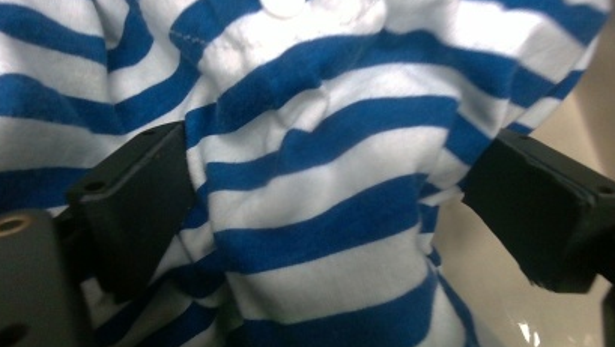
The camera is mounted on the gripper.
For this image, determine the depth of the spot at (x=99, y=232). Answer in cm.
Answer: 6.1 cm
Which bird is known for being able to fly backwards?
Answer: The hummingbird
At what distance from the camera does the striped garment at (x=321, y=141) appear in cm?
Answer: 6.1 cm
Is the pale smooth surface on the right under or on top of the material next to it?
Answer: Under
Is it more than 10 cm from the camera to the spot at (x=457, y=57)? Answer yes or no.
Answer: No
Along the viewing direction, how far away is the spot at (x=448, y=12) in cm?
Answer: 6.4 cm
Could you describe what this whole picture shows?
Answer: A close-up view shows crumpled blue and white striped fabric filling most of the frame. Black gripper fingers reach in from the left and right sides. A smooth, pale surface is visible on the right.
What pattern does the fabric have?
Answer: It has blue and white stripes.
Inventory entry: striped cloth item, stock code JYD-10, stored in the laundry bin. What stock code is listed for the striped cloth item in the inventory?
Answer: The listed stock code is JYD-10.
